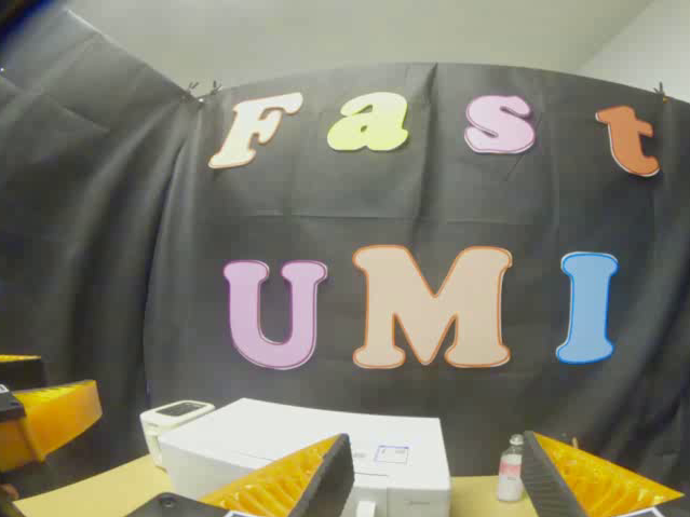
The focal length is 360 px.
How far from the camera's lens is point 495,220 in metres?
0.720

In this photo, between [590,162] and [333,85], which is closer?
[590,162]

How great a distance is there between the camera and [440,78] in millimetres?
812

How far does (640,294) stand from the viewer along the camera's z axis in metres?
0.597

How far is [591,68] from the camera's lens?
1.160m

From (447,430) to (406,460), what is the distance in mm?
349

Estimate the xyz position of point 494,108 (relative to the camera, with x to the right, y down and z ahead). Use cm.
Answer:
(35.0, -45.5, 75.3)

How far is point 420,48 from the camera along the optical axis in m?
1.307

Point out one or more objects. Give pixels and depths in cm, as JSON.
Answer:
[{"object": "little bottle", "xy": [511, 471], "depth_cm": 51.5}, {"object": "microwave", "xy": [406, 512], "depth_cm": 31.0}]

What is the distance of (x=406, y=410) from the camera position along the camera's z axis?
711 millimetres

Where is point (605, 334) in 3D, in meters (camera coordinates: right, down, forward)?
(0.596, 0.193, 0.613)

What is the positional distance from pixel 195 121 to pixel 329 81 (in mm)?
473

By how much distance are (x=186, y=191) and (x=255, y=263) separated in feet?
1.219

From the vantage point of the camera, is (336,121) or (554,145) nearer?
(554,145)

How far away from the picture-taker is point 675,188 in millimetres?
589

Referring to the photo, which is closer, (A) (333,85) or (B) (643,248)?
(B) (643,248)

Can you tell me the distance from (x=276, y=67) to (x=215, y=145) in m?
0.760

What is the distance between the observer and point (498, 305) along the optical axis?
0.691 meters
